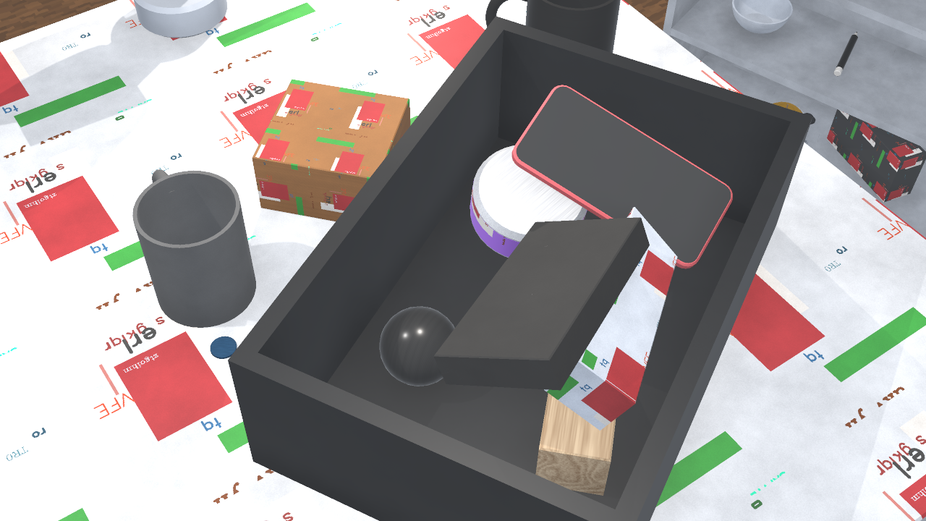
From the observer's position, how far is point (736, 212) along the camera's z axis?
2.997 ft

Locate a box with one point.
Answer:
[544, 305]

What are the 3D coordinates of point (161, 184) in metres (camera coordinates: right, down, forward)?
(-0.220, -0.055, 0.820)

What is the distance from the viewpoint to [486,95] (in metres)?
0.911

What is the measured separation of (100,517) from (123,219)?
27.0cm

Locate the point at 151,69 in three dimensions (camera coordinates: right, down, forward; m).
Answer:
(-0.288, -0.177, 1.038)

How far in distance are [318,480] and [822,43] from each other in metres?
1.457

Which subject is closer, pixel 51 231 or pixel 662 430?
pixel 662 430

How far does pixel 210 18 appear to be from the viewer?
1.064 metres

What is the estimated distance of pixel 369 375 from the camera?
0.816 metres

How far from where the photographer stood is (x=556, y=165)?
79.7cm

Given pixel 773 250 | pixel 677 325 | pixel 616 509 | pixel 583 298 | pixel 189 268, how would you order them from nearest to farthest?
1. pixel 616 509
2. pixel 583 298
3. pixel 189 268
4. pixel 677 325
5. pixel 773 250

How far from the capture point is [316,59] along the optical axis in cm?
105.0

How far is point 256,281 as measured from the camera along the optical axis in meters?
0.876

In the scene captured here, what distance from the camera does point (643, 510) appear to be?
2.097 ft

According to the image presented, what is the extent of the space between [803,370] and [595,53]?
0.945ft

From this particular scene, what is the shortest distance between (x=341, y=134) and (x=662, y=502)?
14.93 inches

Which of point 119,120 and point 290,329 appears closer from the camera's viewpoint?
point 290,329
